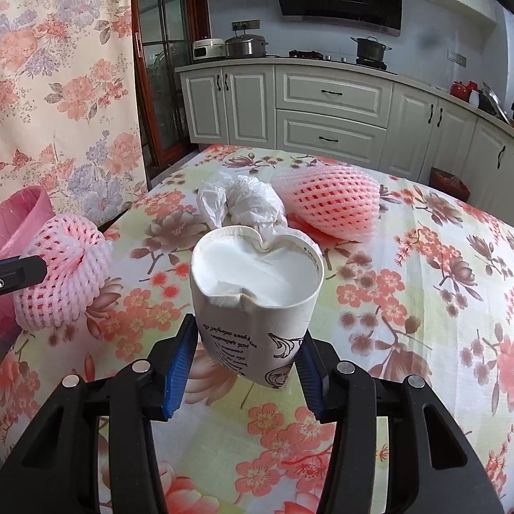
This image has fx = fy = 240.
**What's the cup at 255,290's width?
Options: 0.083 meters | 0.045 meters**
0.045 meters

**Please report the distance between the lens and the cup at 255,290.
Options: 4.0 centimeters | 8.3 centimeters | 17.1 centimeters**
8.3 centimeters

